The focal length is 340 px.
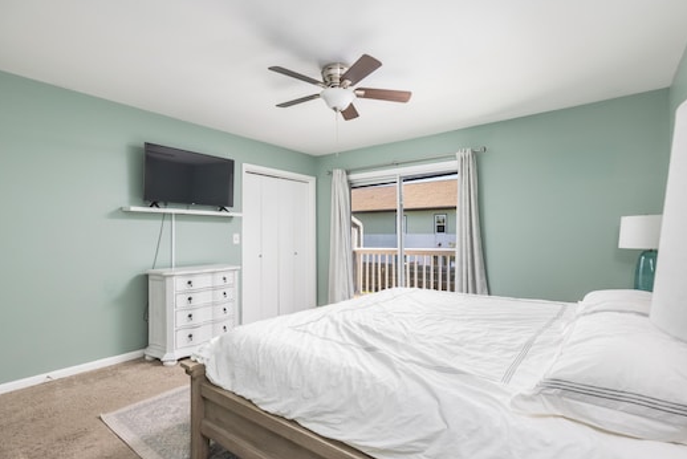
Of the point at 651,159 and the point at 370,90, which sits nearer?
the point at 370,90

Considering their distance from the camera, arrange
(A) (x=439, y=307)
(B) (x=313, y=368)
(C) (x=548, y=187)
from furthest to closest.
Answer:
(C) (x=548, y=187), (A) (x=439, y=307), (B) (x=313, y=368)

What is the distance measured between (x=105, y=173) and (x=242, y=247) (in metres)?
1.66

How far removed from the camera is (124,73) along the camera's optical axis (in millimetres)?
2763

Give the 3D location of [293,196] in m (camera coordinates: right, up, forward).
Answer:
(-0.73, 0.48, 5.16)

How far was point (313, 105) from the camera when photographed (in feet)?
11.0

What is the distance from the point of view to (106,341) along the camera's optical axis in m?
3.27

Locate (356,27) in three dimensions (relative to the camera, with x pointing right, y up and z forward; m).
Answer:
(0.08, 1.24, 2.12)

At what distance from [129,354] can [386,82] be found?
352 cm

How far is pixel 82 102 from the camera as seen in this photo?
3148 mm

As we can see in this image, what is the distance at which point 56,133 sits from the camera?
301cm

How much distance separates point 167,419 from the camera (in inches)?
90.1

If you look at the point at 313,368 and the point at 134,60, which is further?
the point at 134,60

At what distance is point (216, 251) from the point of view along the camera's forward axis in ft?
13.6

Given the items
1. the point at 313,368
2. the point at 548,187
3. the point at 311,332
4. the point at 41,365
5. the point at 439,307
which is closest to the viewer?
the point at 313,368

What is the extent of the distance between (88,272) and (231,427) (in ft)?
7.64

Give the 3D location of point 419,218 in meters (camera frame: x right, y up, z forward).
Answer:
(1.32, 0.19, 5.88)

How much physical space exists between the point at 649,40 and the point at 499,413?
105 inches

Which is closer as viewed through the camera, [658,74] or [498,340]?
[498,340]

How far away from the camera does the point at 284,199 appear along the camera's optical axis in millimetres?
5018

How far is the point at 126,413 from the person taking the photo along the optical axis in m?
2.38

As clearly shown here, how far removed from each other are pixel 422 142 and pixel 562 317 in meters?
2.84

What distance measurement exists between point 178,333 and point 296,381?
2354mm
